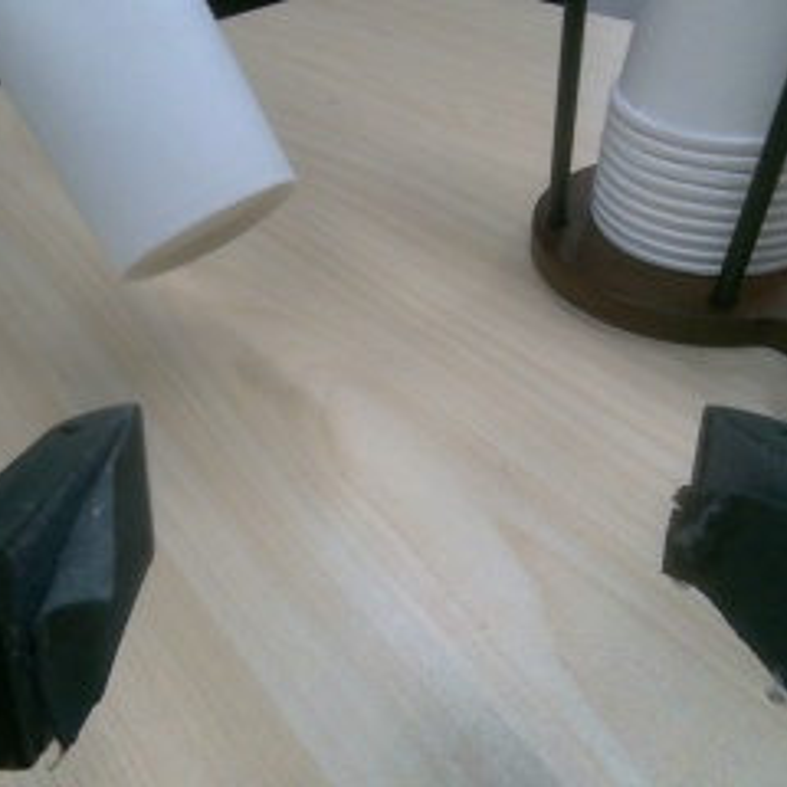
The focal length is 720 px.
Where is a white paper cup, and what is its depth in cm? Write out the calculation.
Location: (119, 73)
Edges: (45, 148), (225, 40)
Span in the image = √((225 − 45)² + (148 − 40)²) = 210 px
Real span ≈ 5.0 cm
Distance = focal length × real span ÷ span in the image = 720 × 5.0 ÷ 210 = 17.1 cm
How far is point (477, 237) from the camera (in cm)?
27.3
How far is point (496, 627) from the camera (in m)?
0.158
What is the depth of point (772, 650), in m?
0.080
